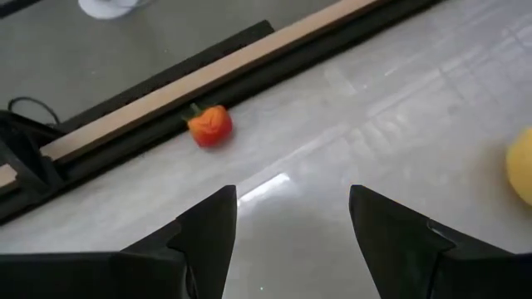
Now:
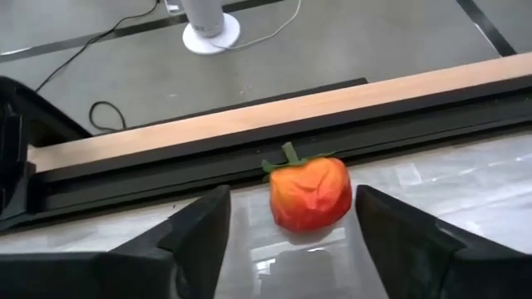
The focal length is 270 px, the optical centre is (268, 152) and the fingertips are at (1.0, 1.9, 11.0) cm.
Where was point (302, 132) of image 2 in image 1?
[204, 93]
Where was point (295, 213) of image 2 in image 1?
[203, 138]
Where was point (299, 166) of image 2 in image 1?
[199, 115]
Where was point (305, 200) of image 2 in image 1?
[205, 130]
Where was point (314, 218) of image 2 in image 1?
[213, 137]
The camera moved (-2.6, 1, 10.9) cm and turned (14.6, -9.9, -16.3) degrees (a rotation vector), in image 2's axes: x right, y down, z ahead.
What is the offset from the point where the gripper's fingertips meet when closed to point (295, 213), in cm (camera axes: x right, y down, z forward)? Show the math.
Match in image 1: (203, 138)
Lens distortion: small
With the camera's turn undone = (203, 138) rotated by (-14.6, 9.9, 16.3) degrees = (247, 195)
Shift in x = 247 - 295 = -48 px
Pixels from centre = 247 - 268 = -21 px
Depth = (focal length * move right - pixels from centre * move ahead) / shift = (270 * (-2.6) - (-21) * 10.9) / (-48) = (-702 - (-228.9)) / (-48) = -473.1 / (-48) = 9.9 cm
Right of the camera = (x - centre x) * depth / focal length = (295 - 268) * 9.9 / 270 = 1.0 cm
Down from the camera = (y - centre y) * depth / focal length = (213 - 152) * 9.9 / 270 = 2.2 cm
Offset = (right, down, depth) - fingertips = (1.0, 2.2, 9.9) - (1.0, 1.9, 11.0) = (0.0, 0.3, -1.1) cm
Would the fingertips close on that exact spot? yes
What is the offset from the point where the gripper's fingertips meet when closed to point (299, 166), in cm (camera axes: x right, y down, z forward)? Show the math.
Match in image 1: (199, 115)
Lens distortion: small
With the camera's turn undone = (199, 115) rotated by (-14.6, 9.9, 16.3) degrees = (250, 173)
Shift in x = 250 - 299 = -49 px
Pixels from centre = 250 - 268 = -18 px
Depth = (focal length * move right - pixels from centre * move ahead) / shift = (270 * (-2.6) - (-18) * 10.9) / (-49) = (-702 - (-196.2)) / (-49) = -505.8 / (-49) = 10.3 cm
Right of the camera = (x - centre x) * depth / focal length = (299 - 268) * 10.3 / 270 = 1.2 cm
Down from the camera = (y - centre y) * depth / focal length = (166 - 152) * 10.3 / 270 = 0.5 cm
Offset = (right, down, depth) - fingertips = (1.2, 0.5, 10.3) - (1.0, 1.9, 11.0) = (0.2, -1.4, -0.7) cm
Would the fingertips close on that exact spot? maybe
